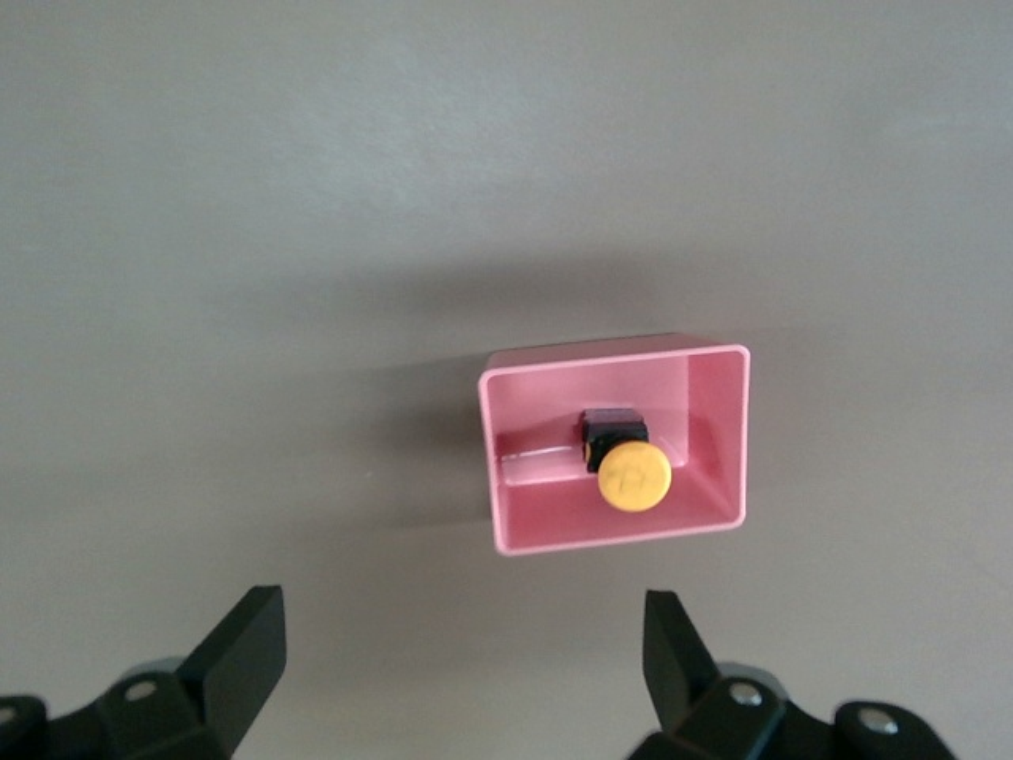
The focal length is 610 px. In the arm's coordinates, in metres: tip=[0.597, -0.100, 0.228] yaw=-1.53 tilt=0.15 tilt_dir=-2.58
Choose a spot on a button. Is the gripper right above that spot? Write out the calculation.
Button: at (632, 478)
Going straight down, the gripper lands at: (461, 388)
Gap right in the picture ≈ 0.089 m
Gap up in the picture ≈ -0.032 m
Picture right, in the arm's axes = (cos(yaw), sin(yaw)) = (cos(-1.53), sin(-1.53)) = (0.041, -0.999)
Picture up, in the arm's axes = (-sin(yaw), cos(yaw)) = (0.999, 0.041)
Move = gap right × picture right + gap up × picture up = 0.089 × (0.041, -0.999) + (-0.032) × (0.999, 0.041) = (-0.028, -0.090) m
New position = tip + move = (0.597, -0.100) + (-0.028, -0.090) = (0.569, -0.190) m
Length of the move = √((-0.028)² + (-0.090)²) = 0.094 m
Lined up (within 0.02 m)? 0.094 ≥ 0.02, so no
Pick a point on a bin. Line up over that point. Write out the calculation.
Bin: at (527, 475)
Going straight down, the gripper lands at: (461, 388)
Gap right in the picture ≈ 0.043 m
Gap up in the picture ≈ -0.062 m
Picture right, in the arm's axes = (cos(yaw), sin(yaw)) = (cos(-1.53), sin(-1.53)) = (0.041, -0.999)
Picture up, in the arm's axes = (-sin(yaw), cos(yaw)) = (0.999, 0.041)
Move = gap right × picture right + gap up × picture up = 0.043 × (0.041, -0.999) + (-0.062) × (0.999, 0.041) = (-0.060, -0.045) m
New position = tip + move = (0.597, -0.100) + (-0.060, -0.045) = (0.537, -0.145) m
Length of the move = √((-0.060)² + (-0.045)²) = 0.075 m
Lined up before moving (within 0.02 m)? 0.075 ≥ 0.02, so no
